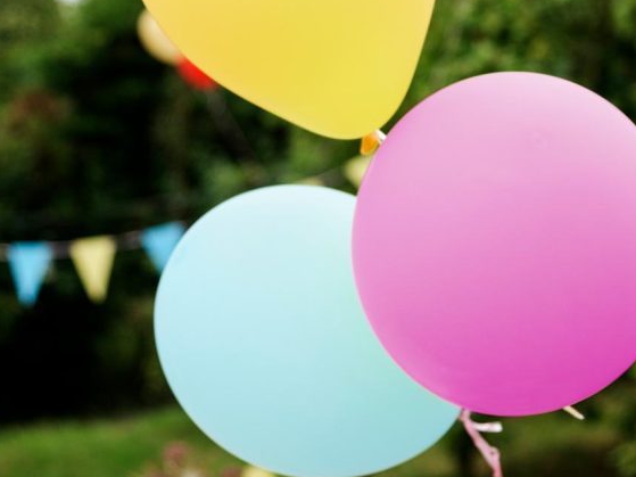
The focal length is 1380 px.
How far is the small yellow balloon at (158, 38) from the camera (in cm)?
601.8
